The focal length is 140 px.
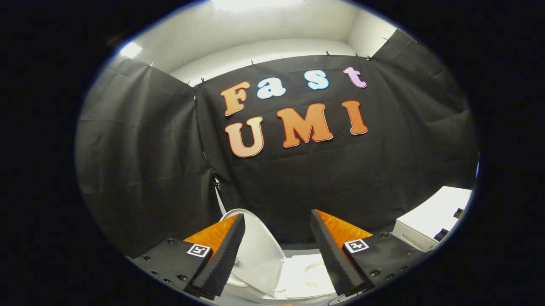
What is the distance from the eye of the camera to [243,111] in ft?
3.697

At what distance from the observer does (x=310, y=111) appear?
1013 mm

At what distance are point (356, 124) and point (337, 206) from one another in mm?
778

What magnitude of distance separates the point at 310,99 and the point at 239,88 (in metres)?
0.678

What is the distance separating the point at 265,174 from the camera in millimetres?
1128

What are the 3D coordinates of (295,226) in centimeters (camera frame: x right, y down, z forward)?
(17.8, 71.6, 112.8)

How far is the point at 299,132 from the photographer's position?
1.032 metres

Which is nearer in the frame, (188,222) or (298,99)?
(188,222)

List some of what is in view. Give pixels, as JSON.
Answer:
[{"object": "white toilet lid", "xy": [257, 250]}]

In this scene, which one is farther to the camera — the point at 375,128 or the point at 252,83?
the point at 252,83

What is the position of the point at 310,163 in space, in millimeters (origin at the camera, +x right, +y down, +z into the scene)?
(260, 45, 1035)

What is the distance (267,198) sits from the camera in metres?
1.159

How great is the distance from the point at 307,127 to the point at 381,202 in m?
1.008

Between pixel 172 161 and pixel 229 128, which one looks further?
pixel 229 128

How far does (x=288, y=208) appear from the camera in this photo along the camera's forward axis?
3.670 ft

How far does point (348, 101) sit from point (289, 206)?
1.139 metres

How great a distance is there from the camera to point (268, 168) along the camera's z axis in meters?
1.115

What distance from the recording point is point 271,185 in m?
1.126
